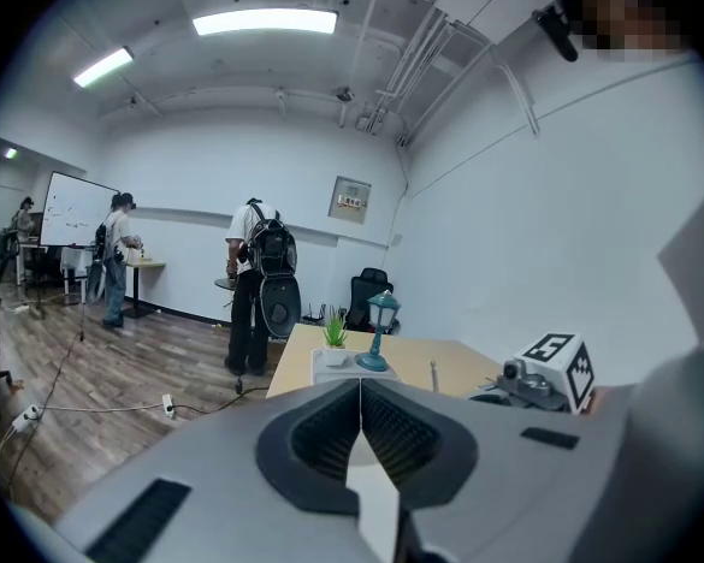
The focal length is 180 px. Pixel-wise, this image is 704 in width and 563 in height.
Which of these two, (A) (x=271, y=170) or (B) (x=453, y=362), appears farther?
(A) (x=271, y=170)

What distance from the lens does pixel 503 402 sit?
0.484 ft

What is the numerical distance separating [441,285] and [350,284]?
109.8cm

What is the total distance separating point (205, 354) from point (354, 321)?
1657 mm

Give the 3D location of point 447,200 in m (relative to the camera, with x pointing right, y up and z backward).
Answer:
(0.818, 0.711, -1.394)

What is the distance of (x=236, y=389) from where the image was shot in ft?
3.75

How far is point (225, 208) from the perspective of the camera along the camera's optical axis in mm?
1951

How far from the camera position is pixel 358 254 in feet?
7.51

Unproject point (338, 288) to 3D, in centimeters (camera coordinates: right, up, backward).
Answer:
(-16.9, -8.4, -229.5)

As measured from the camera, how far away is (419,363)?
0.64 meters

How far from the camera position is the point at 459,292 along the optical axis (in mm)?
1148

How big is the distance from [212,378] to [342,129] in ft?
10.44

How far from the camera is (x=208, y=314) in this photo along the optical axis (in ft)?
6.95

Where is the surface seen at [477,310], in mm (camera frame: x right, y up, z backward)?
(762, -177, -965)

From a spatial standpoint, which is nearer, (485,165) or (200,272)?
(485,165)

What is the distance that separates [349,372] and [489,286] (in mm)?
984

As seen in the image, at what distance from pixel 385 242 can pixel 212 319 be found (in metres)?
2.57

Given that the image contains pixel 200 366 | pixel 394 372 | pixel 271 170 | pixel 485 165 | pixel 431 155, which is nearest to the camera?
pixel 394 372

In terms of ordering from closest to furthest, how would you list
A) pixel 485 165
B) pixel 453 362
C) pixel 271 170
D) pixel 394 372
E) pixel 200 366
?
pixel 394 372 → pixel 453 362 → pixel 485 165 → pixel 200 366 → pixel 271 170

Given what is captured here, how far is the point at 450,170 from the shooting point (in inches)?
53.39

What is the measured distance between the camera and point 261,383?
1.34 meters

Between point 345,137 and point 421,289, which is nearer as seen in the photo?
point 421,289

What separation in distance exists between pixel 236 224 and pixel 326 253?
1.19 metres
